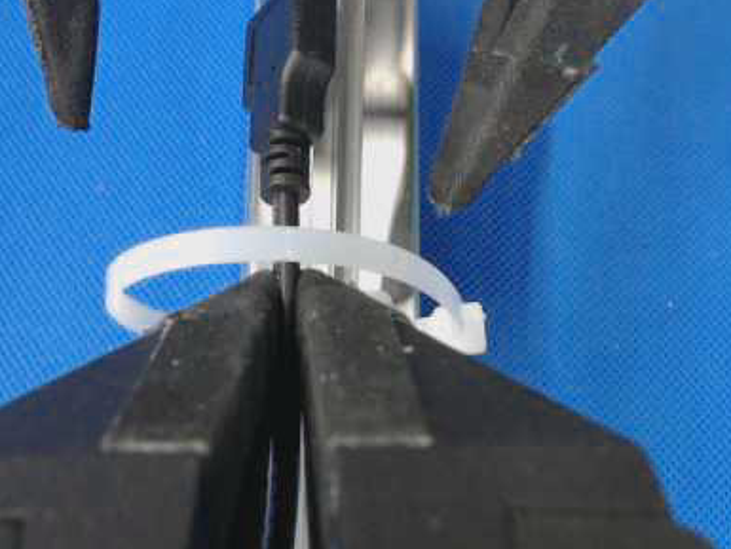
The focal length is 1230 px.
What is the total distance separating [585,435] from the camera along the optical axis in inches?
3.86

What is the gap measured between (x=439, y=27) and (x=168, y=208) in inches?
2.77

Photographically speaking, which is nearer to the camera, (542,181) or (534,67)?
(534,67)

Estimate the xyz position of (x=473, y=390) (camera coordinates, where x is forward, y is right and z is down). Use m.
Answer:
(0.109, 0.009, 0.010)

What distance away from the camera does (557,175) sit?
0.252 meters

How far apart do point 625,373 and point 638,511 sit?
0.155m

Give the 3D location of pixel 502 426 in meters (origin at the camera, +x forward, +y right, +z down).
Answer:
(0.100, 0.011, 0.012)

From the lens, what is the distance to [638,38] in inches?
10.51

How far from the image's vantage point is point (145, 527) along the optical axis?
8.3 cm

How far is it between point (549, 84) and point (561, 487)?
0.199ft

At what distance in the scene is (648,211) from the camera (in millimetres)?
251

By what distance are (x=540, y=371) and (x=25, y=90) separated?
4.56 inches

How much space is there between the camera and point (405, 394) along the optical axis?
108 mm

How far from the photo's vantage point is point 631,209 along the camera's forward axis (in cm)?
25.1

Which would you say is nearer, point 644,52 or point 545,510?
point 545,510

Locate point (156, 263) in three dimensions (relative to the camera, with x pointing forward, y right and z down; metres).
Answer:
(0.152, -0.026, -0.001)

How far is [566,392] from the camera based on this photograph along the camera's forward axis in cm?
23.4

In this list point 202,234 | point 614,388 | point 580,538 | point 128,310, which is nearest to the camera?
point 580,538

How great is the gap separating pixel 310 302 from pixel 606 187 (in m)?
0.125

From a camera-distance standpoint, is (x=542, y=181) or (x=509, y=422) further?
(x=542, y=181)

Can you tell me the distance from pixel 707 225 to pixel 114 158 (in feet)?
0.390

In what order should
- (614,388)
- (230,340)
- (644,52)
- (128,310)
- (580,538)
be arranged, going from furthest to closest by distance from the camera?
(644,52), (614,388), (128,310), (230,340), (580,538)

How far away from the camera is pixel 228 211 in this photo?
0.788 feet
